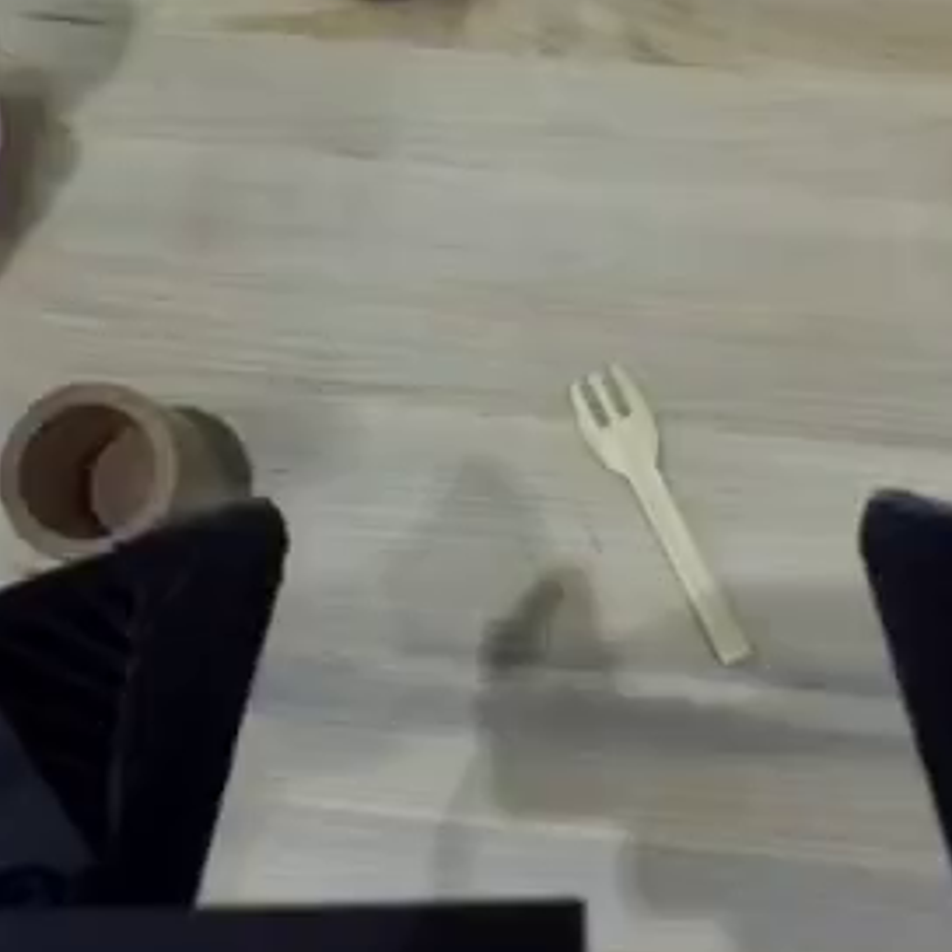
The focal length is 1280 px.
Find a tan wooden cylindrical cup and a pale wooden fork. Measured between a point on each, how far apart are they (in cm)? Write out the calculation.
Tan wooden cylindrical cup: pixel (89, 467), depth ~ 43.1 cm
Pale wooden fork: pixel (663, 512), depth ~ 44.9 cm
Offset across the image ~ 19.6 cm
Depth offset = 44.9 - 43.1 = 1.8 cm
Total distance = sqrt(offset across the image**2 + depth offset**2) = sqrt(19.6**2 + 1.8**2) = 19.7 cm
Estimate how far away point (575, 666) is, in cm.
44.7
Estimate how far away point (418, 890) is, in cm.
43.9
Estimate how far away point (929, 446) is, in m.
0.45
